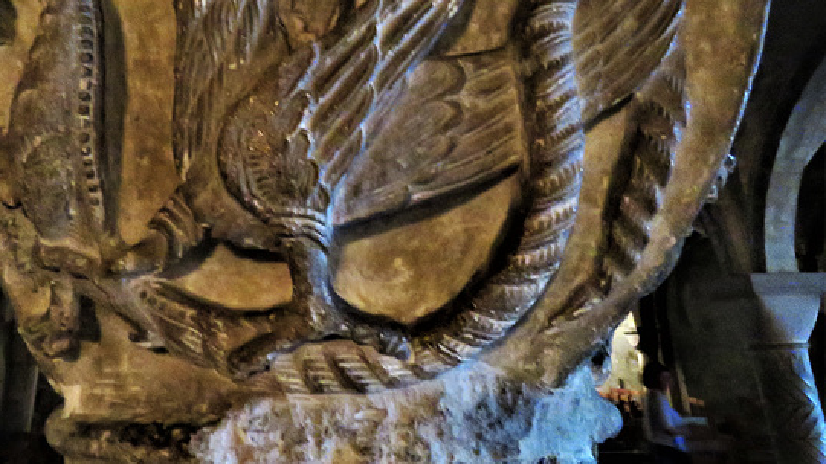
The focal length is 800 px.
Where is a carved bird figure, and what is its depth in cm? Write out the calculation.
Pixel: (310, 84)
Edges: (17, 98), (658, 61)
Apparent size = √((658 - 17)² + (98 - 61)²) = 642 px
Physical size ≈ 44.0 cm
Depth = focal length × physical size / apparent size = 800 × 44.0 / 642 = 54.8 cm
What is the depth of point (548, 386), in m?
0.59
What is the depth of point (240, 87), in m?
0.54
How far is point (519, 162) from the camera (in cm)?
57.6
